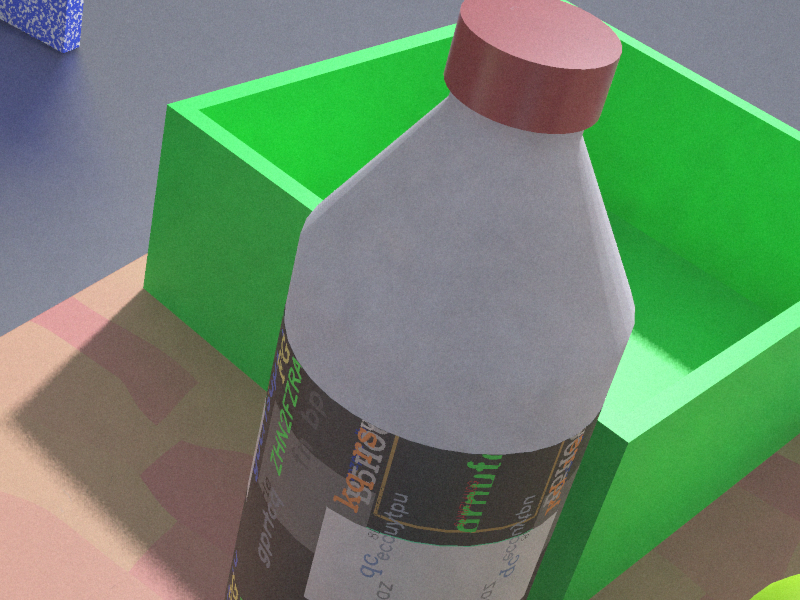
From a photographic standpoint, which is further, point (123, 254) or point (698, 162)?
point (123, 254)

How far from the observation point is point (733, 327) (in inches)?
20.06

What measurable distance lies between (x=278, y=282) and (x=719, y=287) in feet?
0.648

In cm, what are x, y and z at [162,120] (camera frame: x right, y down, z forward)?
(-40.7, -30.8, 239.1)

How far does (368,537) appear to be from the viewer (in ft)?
0.919

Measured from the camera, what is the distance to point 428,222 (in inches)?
9.99

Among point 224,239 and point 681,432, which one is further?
point 224,239

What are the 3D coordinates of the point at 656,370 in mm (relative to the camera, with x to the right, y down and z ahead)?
(88, 24, 478)

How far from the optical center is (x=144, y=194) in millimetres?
2200

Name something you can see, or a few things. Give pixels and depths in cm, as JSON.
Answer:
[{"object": "bottle", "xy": [446, 335], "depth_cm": 25.3}]

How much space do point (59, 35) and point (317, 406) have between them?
2340 mm

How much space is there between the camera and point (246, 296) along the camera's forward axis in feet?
1.384

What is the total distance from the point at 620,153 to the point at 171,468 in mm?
238

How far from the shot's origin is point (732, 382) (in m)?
0.376

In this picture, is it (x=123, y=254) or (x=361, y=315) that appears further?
(x=123, y=254)

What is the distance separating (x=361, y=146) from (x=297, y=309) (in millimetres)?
229

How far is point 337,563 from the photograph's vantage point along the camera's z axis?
0.287 metres

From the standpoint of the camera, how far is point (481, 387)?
25.5 centimetres
